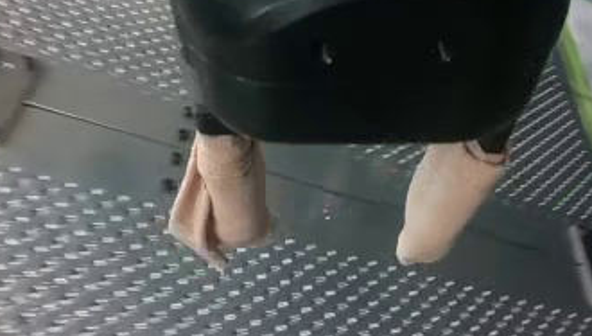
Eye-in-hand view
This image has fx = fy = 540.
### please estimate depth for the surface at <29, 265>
around 374 mm

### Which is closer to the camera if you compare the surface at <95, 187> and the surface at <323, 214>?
the surface at <95, 187>

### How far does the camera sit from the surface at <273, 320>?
around 412 mm

